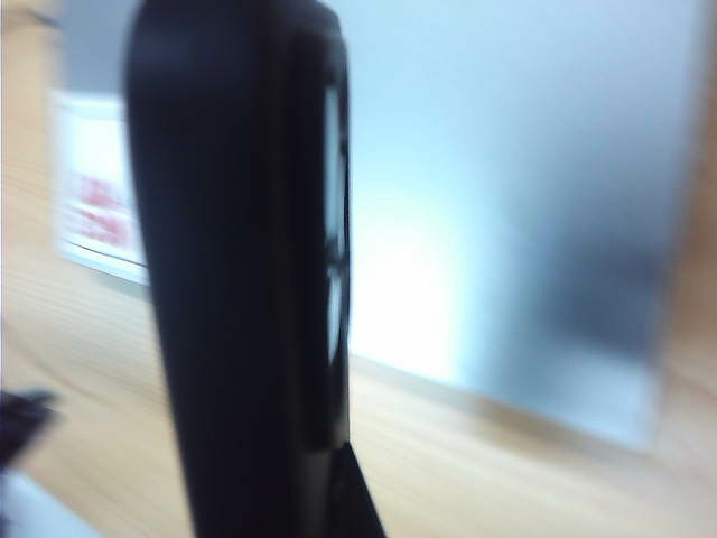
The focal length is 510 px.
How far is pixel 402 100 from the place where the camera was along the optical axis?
0.620 ft

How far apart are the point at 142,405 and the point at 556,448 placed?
0.250 meters

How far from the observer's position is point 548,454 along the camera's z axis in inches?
7.65

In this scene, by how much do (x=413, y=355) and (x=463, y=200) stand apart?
63 millimetres

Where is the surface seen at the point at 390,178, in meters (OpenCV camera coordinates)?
(0.010, -0.034, 0.195)

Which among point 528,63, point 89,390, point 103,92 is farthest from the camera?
point 89,390

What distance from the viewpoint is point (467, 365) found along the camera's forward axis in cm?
18.7

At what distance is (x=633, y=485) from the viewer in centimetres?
18.0

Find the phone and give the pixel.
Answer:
(234, 280)

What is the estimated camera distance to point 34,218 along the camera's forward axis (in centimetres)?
36.6

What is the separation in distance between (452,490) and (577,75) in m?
0.167

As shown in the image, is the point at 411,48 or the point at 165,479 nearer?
the point at 411,48

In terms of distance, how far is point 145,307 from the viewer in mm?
313

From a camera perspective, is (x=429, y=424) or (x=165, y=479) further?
(x=165, y=479)

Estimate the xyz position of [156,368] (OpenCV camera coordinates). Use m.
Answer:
(-0.128, 0.062, 0.313)

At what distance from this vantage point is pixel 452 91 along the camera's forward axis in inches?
7.06

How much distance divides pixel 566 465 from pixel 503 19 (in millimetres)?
160

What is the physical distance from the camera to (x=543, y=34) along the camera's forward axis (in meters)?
0.162
